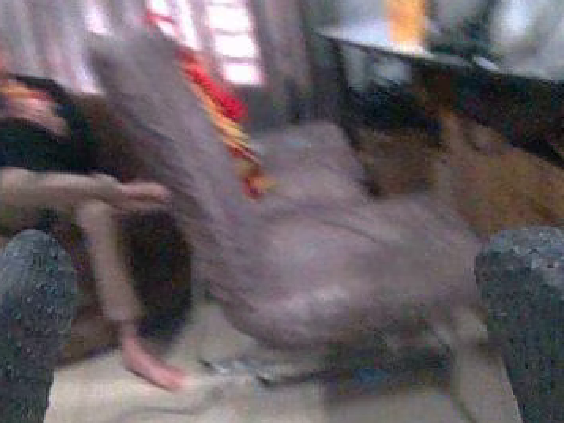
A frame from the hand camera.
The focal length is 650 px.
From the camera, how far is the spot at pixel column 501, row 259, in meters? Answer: 0.091 m.
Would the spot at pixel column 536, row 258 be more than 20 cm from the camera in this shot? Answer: No.
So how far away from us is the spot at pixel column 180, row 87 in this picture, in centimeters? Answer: 112.3 cm.
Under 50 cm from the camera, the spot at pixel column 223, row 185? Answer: No.
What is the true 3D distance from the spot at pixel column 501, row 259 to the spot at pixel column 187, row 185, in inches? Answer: 34.6 in.
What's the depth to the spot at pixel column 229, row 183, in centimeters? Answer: 114.5 cm.
